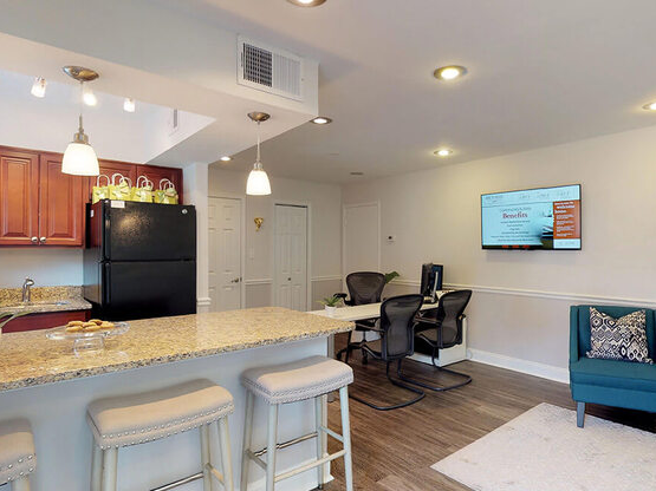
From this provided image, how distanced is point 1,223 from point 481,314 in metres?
4.78

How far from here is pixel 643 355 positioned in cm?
313

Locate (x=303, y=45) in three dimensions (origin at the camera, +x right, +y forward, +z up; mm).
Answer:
(-128, 2025, 1032)

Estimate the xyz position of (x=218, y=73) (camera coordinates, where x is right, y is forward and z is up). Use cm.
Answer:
(-53, 189, 83)

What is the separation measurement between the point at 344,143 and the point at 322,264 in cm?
285

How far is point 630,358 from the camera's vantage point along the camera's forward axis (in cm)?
314

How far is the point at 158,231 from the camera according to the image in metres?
3.10

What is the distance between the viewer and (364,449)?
2.71m

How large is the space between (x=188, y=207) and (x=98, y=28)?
1.78 meters

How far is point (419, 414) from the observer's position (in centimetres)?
327

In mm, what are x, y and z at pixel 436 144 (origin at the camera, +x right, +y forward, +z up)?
(1110, 4017, 1033)

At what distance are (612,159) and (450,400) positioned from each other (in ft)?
8.96

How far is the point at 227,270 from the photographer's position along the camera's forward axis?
545 centimetres

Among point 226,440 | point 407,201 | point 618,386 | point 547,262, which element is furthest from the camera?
point 407,201

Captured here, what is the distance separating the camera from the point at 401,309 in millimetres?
3437

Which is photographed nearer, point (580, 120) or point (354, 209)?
point (580, 120)

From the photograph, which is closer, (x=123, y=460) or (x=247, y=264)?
(x=123, y=460)

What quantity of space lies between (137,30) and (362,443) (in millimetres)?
2791

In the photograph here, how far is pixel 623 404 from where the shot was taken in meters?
2.89

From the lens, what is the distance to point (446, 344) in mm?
3918

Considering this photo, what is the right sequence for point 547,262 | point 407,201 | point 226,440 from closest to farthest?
point 226,440 → point 547,262 → point 407,201

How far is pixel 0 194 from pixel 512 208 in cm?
476
